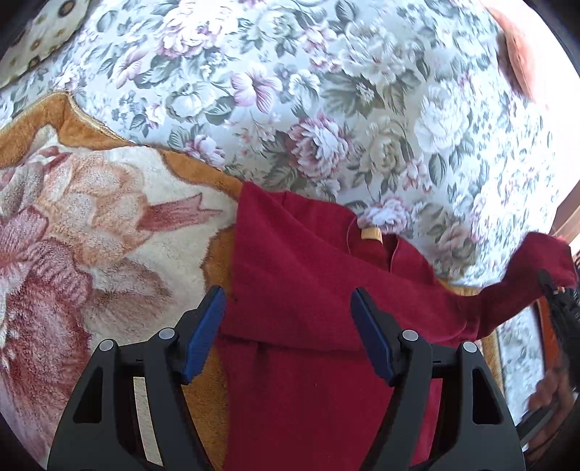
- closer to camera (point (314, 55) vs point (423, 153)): Point (314, 55)
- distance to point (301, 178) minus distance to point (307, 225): 41 mm
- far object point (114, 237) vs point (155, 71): Point (155, 71)
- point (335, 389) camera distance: 155 mm
